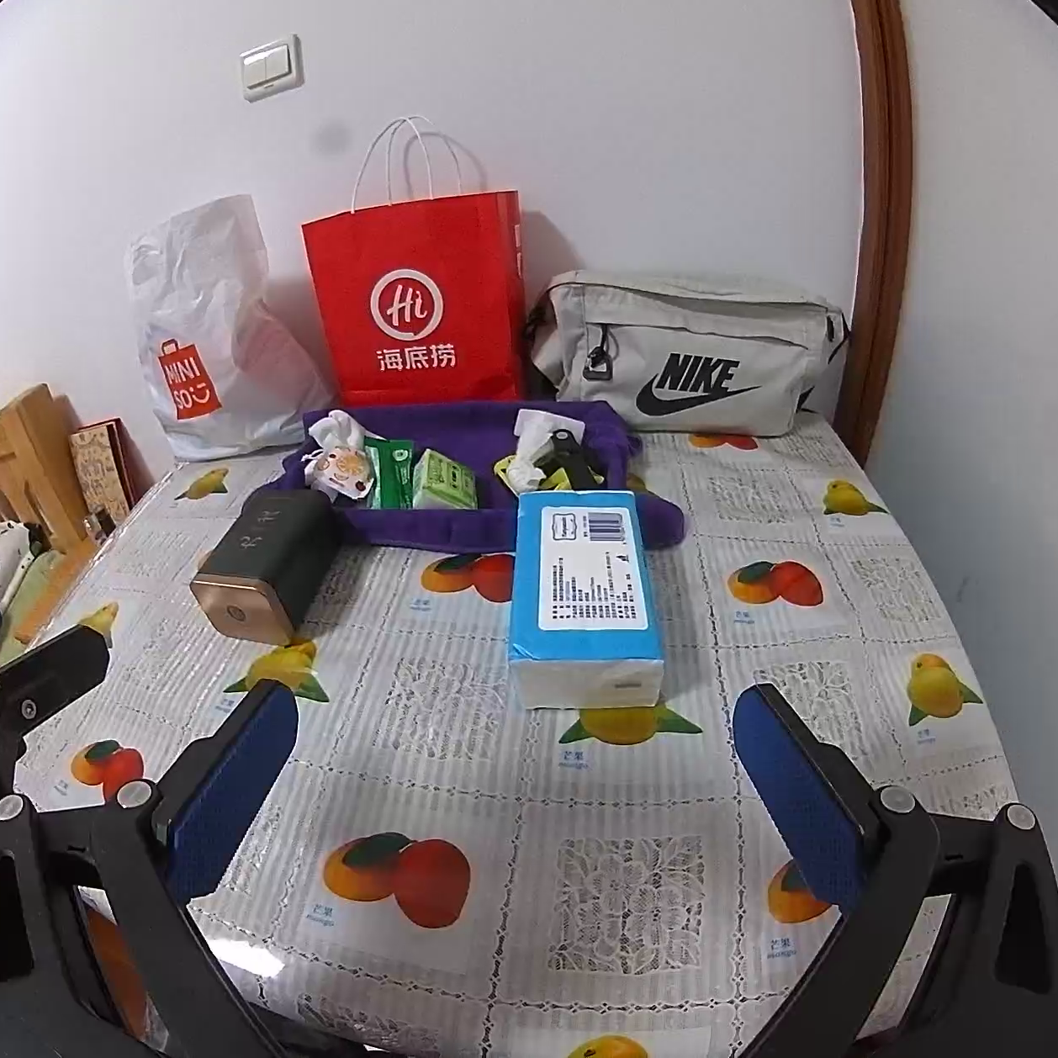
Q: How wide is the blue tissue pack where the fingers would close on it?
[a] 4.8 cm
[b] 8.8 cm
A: [b] 8.8 cm
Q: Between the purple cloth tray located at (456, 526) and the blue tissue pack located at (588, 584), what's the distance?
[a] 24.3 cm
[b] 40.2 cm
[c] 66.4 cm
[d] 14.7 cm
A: [d] 14.7 cm
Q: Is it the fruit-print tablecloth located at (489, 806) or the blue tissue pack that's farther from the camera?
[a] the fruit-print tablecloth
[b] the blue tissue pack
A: [b] the blue tissue pack
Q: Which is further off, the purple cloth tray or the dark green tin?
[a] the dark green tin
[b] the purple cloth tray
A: [b] the purple cloth tray
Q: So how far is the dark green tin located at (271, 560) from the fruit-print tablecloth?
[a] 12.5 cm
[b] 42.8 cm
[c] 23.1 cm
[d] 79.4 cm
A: [c] 23.1 cm
